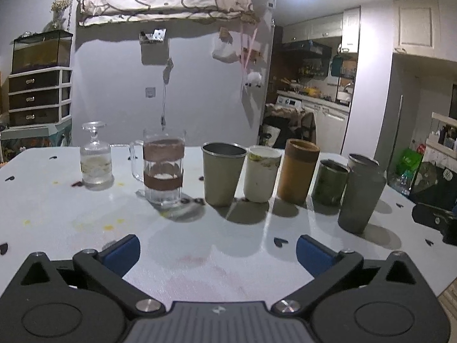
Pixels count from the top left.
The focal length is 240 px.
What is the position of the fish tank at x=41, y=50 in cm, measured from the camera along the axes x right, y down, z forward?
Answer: (-86.9, -64.0, 78.2)
